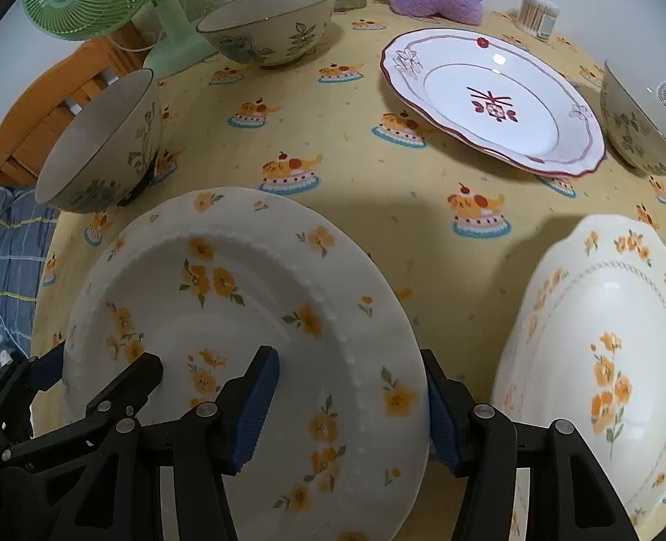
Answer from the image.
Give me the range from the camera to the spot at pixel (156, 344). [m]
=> 0.134 metres
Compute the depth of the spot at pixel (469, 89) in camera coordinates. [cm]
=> 17.5 centimetres
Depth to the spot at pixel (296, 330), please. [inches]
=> 4.6 inches
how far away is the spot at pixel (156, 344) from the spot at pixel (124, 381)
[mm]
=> 36 millimetres
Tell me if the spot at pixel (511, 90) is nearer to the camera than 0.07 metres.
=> No
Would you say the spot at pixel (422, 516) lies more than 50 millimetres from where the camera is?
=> Yes
